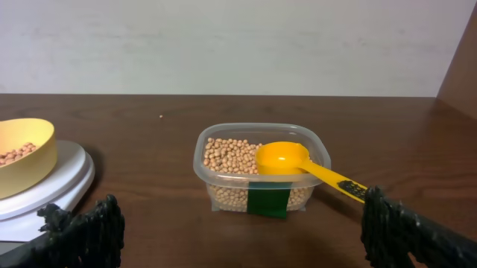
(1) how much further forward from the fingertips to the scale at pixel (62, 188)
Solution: Around 15.7 centimeters.
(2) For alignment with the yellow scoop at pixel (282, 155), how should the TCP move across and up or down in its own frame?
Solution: Right 5.5 centimeters, down 7.9 centimeters.
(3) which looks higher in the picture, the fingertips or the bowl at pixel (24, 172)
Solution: The bowl at pixel (24, 172).
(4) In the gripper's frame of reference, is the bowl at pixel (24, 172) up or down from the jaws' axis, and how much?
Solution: Down 7.6 centimeters.
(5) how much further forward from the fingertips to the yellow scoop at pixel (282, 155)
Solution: Around 18.8 centimeters.
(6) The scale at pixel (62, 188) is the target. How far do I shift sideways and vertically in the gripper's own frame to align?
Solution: Left 20.7 centimeters, down 10.7 centimeters.
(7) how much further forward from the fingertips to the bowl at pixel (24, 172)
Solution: Around 14.5 centimeters.
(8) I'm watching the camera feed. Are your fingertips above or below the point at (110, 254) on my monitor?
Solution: Above.
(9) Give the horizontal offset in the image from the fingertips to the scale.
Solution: Left 20.7 centimeters.
